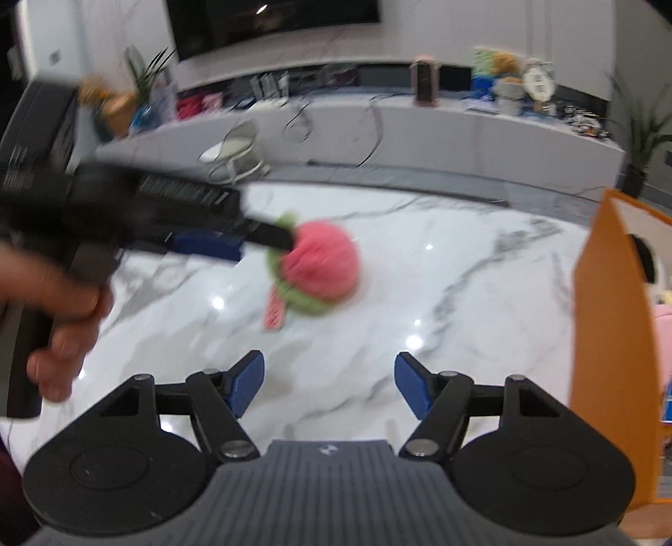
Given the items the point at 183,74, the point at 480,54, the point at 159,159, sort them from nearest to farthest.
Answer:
the point at 480,54, the point at 183,74, the point at 159,159

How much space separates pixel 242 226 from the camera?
163 mm

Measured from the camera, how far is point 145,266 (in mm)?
404

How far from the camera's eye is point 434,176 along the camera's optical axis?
131.4 cm

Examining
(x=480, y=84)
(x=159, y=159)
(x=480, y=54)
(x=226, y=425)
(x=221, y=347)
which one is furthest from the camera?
(x=159, y=159)

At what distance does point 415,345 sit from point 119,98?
2.454m

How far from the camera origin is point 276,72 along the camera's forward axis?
1431mm

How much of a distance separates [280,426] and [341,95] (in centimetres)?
160.9

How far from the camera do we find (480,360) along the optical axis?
0.247m

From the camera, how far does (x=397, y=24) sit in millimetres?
1094

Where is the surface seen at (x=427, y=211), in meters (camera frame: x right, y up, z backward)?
(0.133, 0.098, -0.410)

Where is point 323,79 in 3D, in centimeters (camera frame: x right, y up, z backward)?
(-3.5, 107.5, -142.0)

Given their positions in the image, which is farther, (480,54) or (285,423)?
(480,54)

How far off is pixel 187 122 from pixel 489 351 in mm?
1930

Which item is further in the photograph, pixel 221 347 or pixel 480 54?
pixel 480 54

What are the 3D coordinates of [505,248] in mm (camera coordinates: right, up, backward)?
(213, 41, -342)

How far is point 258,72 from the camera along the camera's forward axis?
4.805 feet

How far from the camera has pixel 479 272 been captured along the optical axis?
32.0 cm

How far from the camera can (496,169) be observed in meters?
1.226

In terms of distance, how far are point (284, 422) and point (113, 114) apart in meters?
2.390

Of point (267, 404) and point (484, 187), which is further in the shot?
point (484, 187)

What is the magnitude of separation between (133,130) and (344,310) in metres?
2.211

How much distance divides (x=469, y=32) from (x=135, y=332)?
5.413 feet
